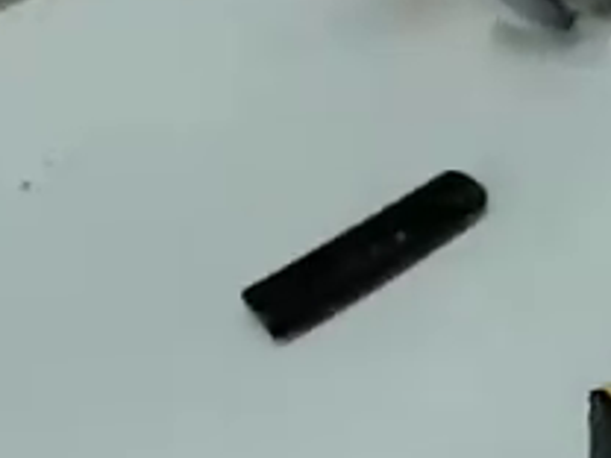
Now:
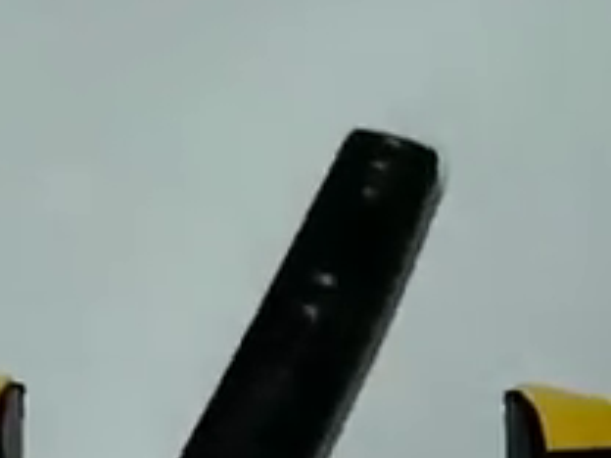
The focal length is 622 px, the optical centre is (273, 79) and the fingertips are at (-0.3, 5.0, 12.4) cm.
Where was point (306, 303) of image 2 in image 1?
[372, 242]
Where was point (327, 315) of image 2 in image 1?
[381, 247]
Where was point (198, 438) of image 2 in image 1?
[273, 276]
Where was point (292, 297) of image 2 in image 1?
[366, 235]
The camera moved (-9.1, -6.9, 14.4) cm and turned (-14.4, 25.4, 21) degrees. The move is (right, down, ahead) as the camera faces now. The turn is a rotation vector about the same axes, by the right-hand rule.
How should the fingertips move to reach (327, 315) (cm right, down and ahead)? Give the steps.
Same point in image 1: (381, 247)
Lens distortion: large, but it mostly cancels out here
Corrected for the turn = (381, 247) rotated by (14.4, -25.4, -21) degrees = (130, 90)
Shift in y = 90 - 315 = -225 px
Pixels from centre = 90 - 79 = 11 px
Depth = (focal length * move down - pixels from centre * move ahead) / shift = (622 * (-6.9) - 11 * 14.4) / (-225) = (-4291.8 - 158.4) / (-225) = -4450.2 / (-225) = 19.8 cm
Right of the camera ~ 1.8 cm
Down from the camera ~ 7.9 cm
From the fingertips = (right, down, depth) - fingertips = (1.8, 7.9, 19.8) - (-0.3, 5.0, 12.4) = (2.1, 2.9, 7.4) cm
Between the fingers? no
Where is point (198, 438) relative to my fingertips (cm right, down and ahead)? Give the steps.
Same point in image 1: (273, 276)
Lens distortion: too large to triangulate
Depth by eye ~ 17.3 cm
Right of the camera ~ -2.4 cm
Down from the camera ~ 11.4 cm
From the fingertips = (right, down, depth) - fingertips = (-2.4, 11.4, 17.3) - (-0.3, 5.0, 12.4) = (-2.1, 6.4, 4.9) cm
Between the fingers? no
